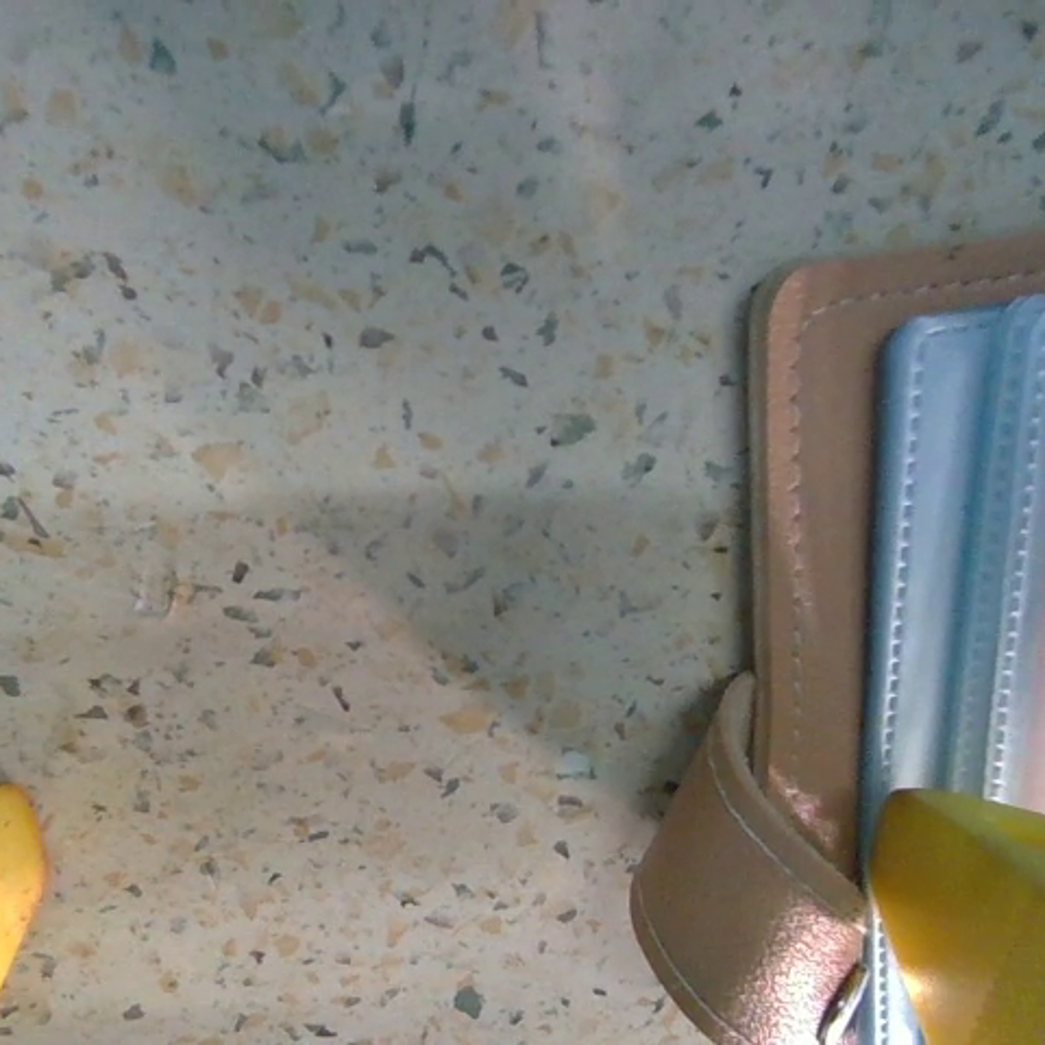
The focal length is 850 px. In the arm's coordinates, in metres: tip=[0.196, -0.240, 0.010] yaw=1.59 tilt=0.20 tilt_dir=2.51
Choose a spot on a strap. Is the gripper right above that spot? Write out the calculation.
Strap: at (750, 924)
Going straight down, the gripper lands at: (446, 815)
Error right in the picture: about 0.028 m
Error up in the picture: about -0.002 m
Picture right, in the arm's axes = (cos(yaw), sin(yaw)) = (cos(1.59), sin(1.59)) = (-0.019, 1.000)
Picture up, in the arm's axes = (-sin(yaw), cos(yaw)) = (-1.000, -0.019)
Move = error right * picture right + error up * picture up = 0.028 * (-0.019, 1.000) + (-0.002) * (-1.000, -0.019) = (0.001, 0.028) m
Target = tip + move = (0.196, -0.240) + (0.001, 0.028) = (0.197, -0.212) m
Length of the move = sqrt(0.001^2 + 0.028^2) = 0.028 m
Lined up (within 0.02 m)? 0.028 >= 0.02, so no
